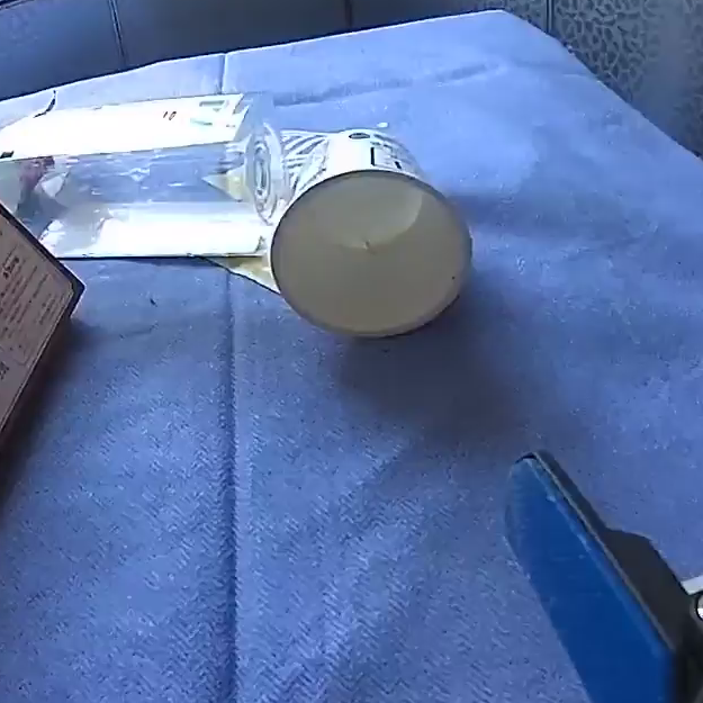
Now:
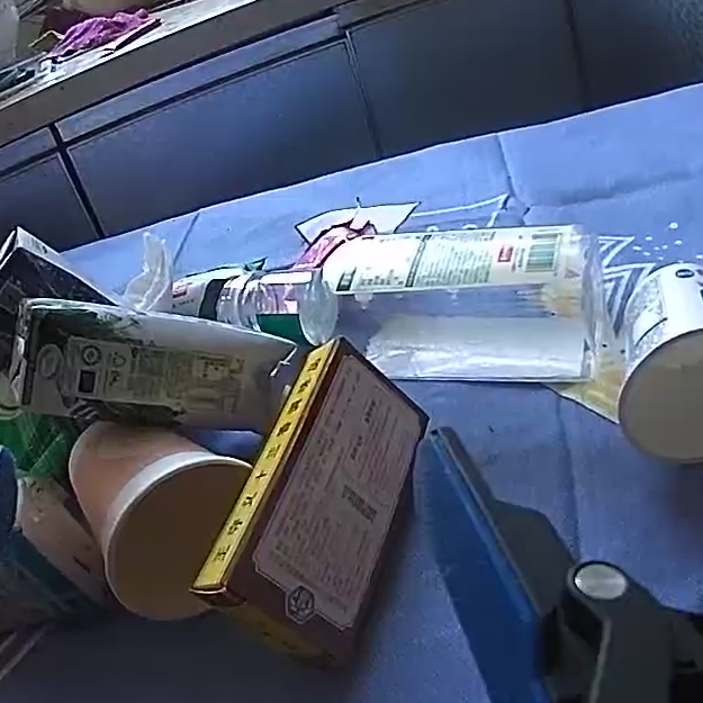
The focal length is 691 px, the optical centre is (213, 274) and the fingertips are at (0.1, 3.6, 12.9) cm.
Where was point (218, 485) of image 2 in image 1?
out of view
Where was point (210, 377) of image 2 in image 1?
out of view
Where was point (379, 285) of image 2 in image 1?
[45, 152]
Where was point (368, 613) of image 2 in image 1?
out of view
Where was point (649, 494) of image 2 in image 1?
[317, 365]
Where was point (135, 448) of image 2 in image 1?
out of view
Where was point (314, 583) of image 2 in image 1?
out of view
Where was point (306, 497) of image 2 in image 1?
out of view
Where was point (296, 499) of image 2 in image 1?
out of view
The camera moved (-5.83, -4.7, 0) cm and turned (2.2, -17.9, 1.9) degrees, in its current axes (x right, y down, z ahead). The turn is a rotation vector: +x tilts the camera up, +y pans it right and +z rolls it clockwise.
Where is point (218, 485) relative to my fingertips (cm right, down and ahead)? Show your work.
In image 1: out of view, so can't triangulate
Estimated depth ≈ 25.1 cm
Right of the camera ≈ 0.2 cm
Down from the camera ≈ 7.9 cm
From the fingertips = (right, down, depth) - fingertips = (0.2, 7.9, 25.1) - (0.1, 3.6, 12.9) = (0.1, 4.3, 12.2) cm
Between the fingers? no
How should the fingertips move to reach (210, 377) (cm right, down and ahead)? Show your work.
In image 1: out of view, so can't triangulate
Estimated depth ≈ 29.5 cm
Right of the camera = (x - centre x) · depth / focal length = (210 - 213) · 29.5 / 691 = -0.1 cm
Down from the camera = (y - centre y) · depth / focal length = (377 - 274) · 29.5 / 691 = 4.4 cm
From the fingertips = (right, down, depth) - fingertips = (-0.1, 4.4, 29.5) - (0.1, 3.6, 12.9) = (-0.2, 0.8, 16.6) cm
Between the fingers? no
